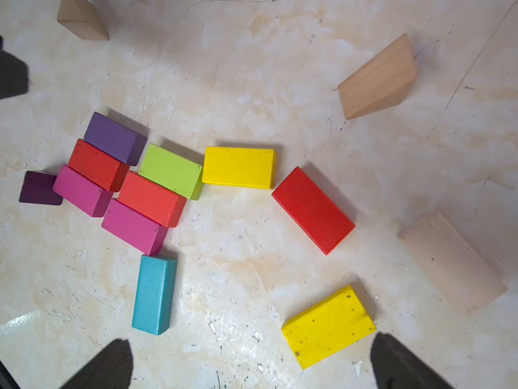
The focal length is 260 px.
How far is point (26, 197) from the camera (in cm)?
25.8
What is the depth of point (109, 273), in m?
0.266
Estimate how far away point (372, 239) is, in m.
0.202
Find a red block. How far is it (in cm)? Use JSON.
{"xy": [313, 210], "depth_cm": 20.1}
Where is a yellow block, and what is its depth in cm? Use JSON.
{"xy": [328, 327], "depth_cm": 19.1}
